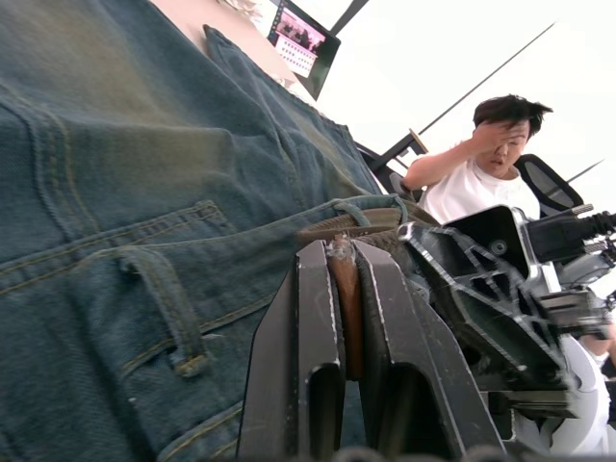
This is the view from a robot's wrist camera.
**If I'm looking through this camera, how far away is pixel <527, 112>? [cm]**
96.2 centimetres.

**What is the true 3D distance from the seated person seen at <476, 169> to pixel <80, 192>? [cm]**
99.6 centimetres.

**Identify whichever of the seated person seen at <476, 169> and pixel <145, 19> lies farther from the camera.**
The seated person seen at <476, 169>.

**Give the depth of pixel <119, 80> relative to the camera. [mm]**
235 millimetres.

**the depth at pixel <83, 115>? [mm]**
186 millimetres.

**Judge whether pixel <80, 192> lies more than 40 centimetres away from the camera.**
No.

